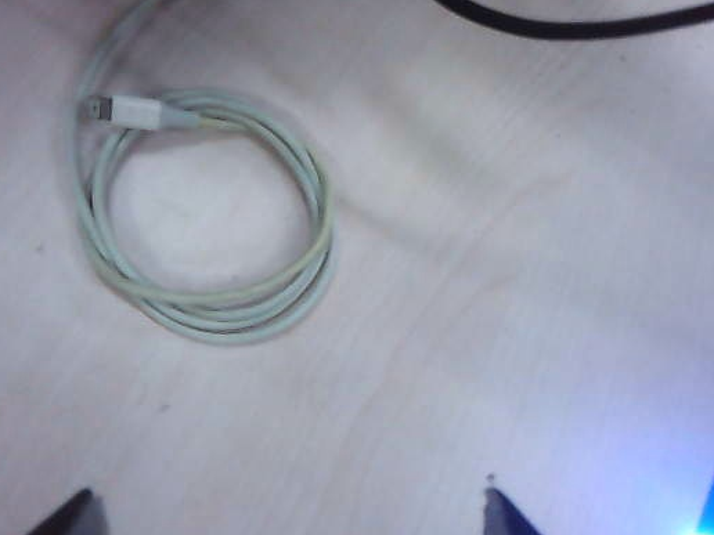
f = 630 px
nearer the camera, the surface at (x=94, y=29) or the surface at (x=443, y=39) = surface at (x=94, y=29)
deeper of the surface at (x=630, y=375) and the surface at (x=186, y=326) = surface at (x=630, y=375)
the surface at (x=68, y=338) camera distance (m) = 0.186
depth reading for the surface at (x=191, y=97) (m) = 0.209
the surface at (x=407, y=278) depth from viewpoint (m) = 0.215
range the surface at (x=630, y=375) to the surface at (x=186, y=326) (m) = 0.156
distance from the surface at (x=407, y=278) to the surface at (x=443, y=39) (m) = 0.095
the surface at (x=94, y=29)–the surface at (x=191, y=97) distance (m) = 0.038
